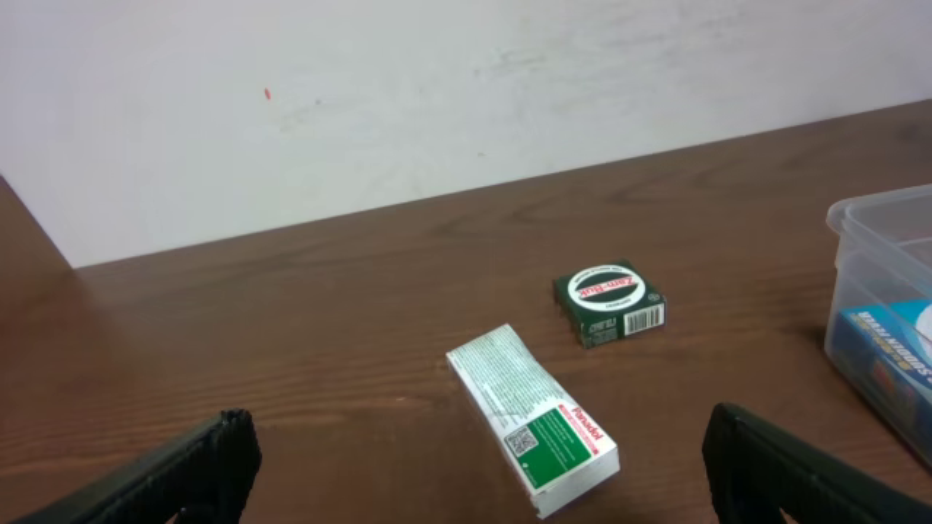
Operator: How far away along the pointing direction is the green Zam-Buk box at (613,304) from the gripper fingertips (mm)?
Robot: 218 mm
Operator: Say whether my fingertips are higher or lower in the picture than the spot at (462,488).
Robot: higher
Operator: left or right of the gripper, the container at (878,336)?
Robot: right
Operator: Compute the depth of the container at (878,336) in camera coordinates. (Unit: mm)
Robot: 248 mm
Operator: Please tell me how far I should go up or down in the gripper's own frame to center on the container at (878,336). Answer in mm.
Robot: 72 mm down
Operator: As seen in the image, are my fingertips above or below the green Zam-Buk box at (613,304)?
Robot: below
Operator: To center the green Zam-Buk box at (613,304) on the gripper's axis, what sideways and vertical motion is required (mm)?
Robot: 103 mm right, then 102 mm down
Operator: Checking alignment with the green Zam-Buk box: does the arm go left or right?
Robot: right
